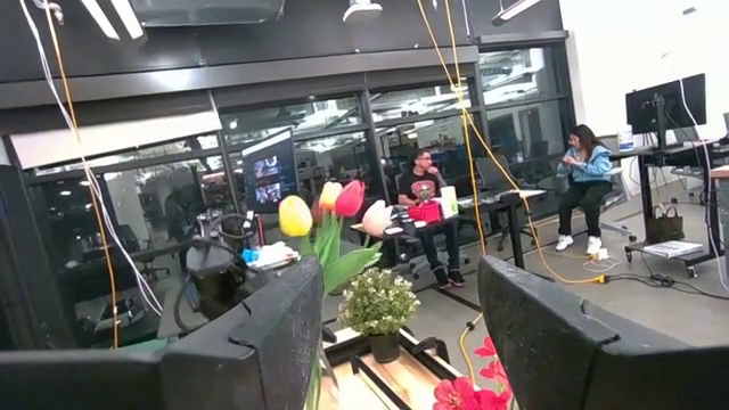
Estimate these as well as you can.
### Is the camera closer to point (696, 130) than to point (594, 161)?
yes

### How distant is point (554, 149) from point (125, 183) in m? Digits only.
4.89

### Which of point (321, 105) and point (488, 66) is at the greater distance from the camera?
point (488, 66)

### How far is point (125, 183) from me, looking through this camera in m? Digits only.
3.17

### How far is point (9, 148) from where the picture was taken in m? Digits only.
2.75

